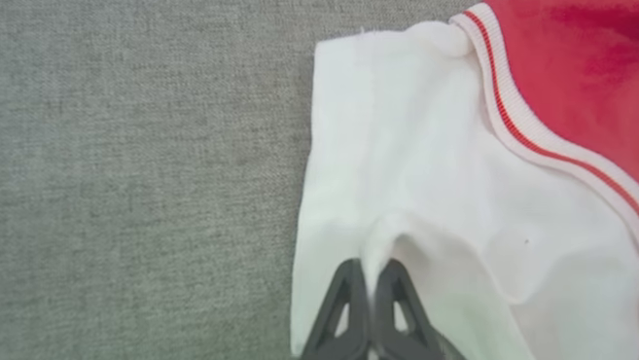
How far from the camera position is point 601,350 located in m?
0.114

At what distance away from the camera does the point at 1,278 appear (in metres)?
0.119

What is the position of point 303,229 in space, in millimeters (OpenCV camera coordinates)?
(-4, 13, 125)

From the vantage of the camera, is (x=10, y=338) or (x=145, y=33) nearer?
(x=10, y=338)

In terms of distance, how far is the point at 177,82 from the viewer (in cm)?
14.4

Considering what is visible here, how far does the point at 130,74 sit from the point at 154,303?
65 mm

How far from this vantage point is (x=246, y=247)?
12.8cm

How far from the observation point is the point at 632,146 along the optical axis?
13.6 cm

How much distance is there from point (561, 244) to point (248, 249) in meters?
0.084

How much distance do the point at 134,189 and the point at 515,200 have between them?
10.2 cm

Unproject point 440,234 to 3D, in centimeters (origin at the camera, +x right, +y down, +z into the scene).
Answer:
(3.1, 1.4, 12.0)

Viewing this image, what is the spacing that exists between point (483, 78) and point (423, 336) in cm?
9.2

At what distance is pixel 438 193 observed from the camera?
0.418ft

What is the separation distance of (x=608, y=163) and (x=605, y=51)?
0.173ft

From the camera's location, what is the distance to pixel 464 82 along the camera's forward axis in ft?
0.470

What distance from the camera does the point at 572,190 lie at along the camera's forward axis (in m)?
0.127

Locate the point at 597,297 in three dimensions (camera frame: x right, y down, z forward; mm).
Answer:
(73, 31, 117)

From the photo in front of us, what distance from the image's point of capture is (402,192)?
0.127m
